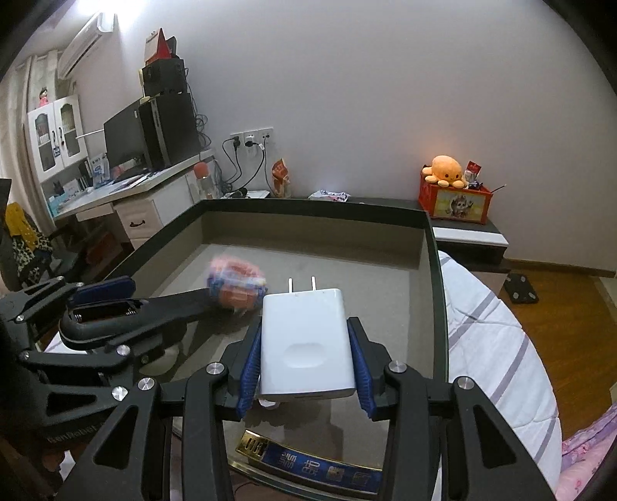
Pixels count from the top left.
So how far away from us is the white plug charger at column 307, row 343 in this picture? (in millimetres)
94
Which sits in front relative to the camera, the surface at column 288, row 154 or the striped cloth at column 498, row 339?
striped cloth at column 498, row 339
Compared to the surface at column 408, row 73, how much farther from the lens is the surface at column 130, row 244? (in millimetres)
1109
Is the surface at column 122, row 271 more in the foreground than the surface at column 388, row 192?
yes
